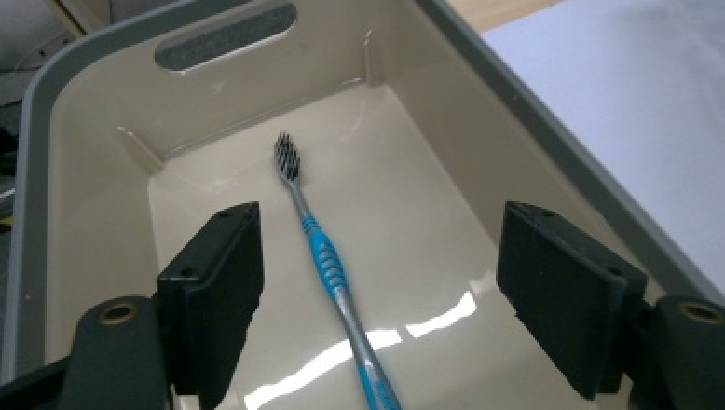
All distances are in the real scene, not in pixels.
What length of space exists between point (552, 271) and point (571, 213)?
0.07 meters

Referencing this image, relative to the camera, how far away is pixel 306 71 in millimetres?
256

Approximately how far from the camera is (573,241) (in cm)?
8.0

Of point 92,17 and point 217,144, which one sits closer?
point 217,144

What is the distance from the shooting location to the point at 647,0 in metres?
0.29

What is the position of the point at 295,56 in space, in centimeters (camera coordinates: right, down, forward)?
(-4.1, -9.1, 24.6)

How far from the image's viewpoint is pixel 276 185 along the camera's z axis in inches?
9.52

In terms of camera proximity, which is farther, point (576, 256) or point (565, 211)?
point (565, 211)

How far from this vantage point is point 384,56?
25.2 cm

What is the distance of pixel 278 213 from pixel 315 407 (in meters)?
0.10

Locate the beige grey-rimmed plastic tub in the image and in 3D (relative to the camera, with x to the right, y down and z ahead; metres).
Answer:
(40, 146), at (-0.141, -0.026, 0.171)

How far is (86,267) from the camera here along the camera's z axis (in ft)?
0.55

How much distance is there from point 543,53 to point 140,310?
0.29 metres

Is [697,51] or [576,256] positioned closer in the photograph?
[576,256]

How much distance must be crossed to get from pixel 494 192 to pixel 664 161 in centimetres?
11.2

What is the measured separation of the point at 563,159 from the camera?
0.14 metres

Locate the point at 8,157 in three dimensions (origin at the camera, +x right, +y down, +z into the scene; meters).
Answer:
(-0.946, -0.127, 1.042)

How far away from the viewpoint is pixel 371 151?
0.25 m
